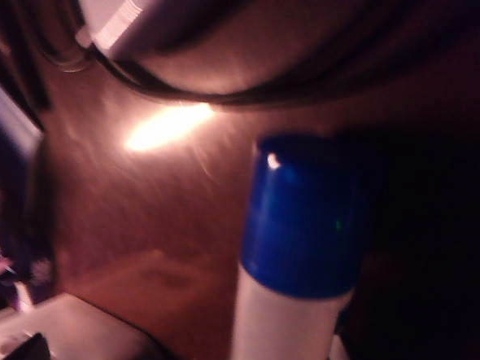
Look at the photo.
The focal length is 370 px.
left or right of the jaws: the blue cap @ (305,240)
right
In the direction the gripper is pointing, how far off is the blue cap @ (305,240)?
approx. 1.6 centimetres
